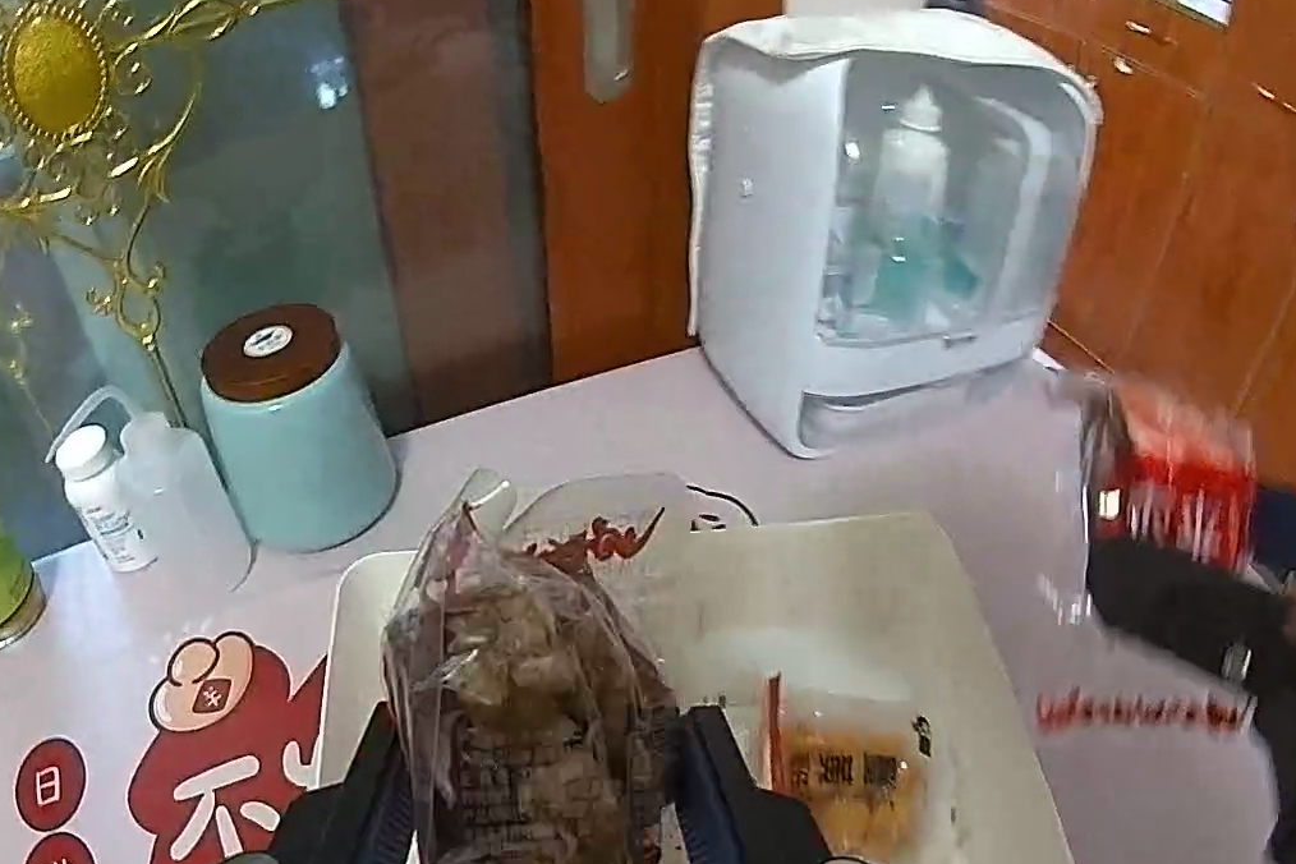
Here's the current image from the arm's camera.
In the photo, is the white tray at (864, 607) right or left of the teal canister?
right
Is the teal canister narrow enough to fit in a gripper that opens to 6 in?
yep
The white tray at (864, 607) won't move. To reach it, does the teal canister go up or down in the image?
down
